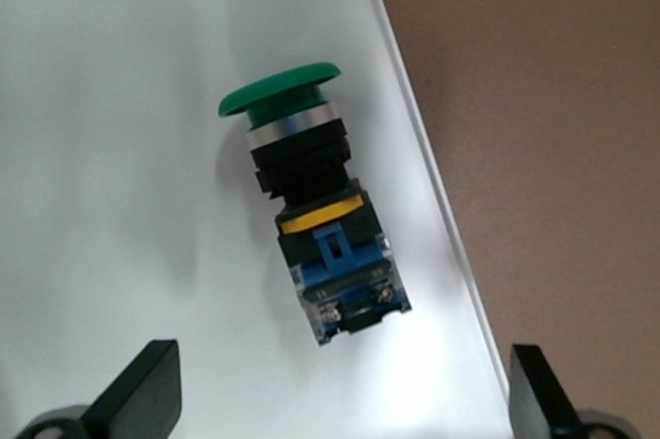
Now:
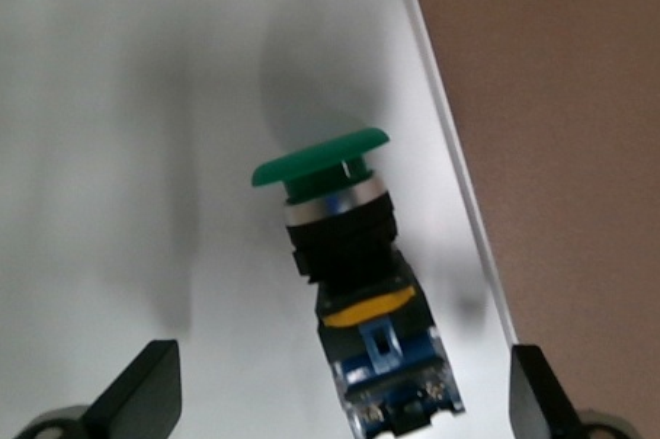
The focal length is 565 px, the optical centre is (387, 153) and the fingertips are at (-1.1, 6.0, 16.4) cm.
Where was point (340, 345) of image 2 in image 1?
[298, 250]
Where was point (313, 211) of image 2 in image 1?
[271, 133]
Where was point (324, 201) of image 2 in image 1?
[281, 123]
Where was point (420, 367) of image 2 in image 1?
[370, 268]
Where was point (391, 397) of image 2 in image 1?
[346, 298]
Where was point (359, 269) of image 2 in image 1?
[314, 185]
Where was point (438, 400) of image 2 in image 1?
[388, 302]
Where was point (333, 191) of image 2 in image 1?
[289, 114]
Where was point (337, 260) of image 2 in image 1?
[294, 177]
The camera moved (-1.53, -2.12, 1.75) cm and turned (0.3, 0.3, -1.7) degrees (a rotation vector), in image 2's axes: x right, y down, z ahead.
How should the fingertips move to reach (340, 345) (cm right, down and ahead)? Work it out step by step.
Match in image 1: (298, 250)
Lens distortion: small
With the camera's turn undone = (298, 250) rotated by (-0.3, -0.3, 1.7) degrees = (292, 250)
Parallax in y = 250 - 345 = -95 px
Pixels from centre = 250 - 153 = 97 px
Depth = (focal length * move down - pixels from centre * move ahead) / parallax = (565 * (-2.12) - 97 * 1.75) / (-95) = (-1197.8 - 169.75) / (-95) = -1367.55 / (-95) = 14.4 cm
Right of the camera = (x - centre x) * depth / focal length = (340 - 387) * 14.4 / 565 = -1.2 cm
Down from the camera = (y - centre y) * depth / focal length = (345 - 153) * 14.4 / 565 = 4.9 cm
Offset = (right, down, depth) - fingertips = (-1.2, 4.9, 14.4) - (-1.1, 6.0, 16.4) = (-0.1, -1.1, -2.0) cm
Would closing now pinch that exact spot? maybe
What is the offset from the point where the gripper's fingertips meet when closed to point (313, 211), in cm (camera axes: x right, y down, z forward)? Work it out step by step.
Match in image 1: (271, 133)
Lens distortion: small
With the camera's turn undone = (271, 133) rotated by (-0.3, -0.3, 1.7) degrees = (269, 132)
Parallax in y = 132 - 211 = -79 px
Pixels from centre = 132 - 153 = -21 px
Depth = (focal length * move down - pixels from centre * move ahead) / parallax = (565 * (-2.12) - (-21) * 1.75) / (-79) = (-1197.8 - (-36.75)) / (-79) = -1161.05 / (-79) = 14.7 cm
Right of the camera = (x - centre x) * depth / focal length = (313 - 387) * 14.7 / 565 = -1.9 cm
Down from the camera = (y - centre y) * depth / focal length = (211 - 153) * 14.7 / 565 = 1.5 cm
Offset = (right, down, depth) - fingertips = (-1.9, 1.5, 14.7) - (-1.1, 6.0, 16.4) = (-0.8, -4.5, -1.7) cm
Would closing now pinch that exact spot? no
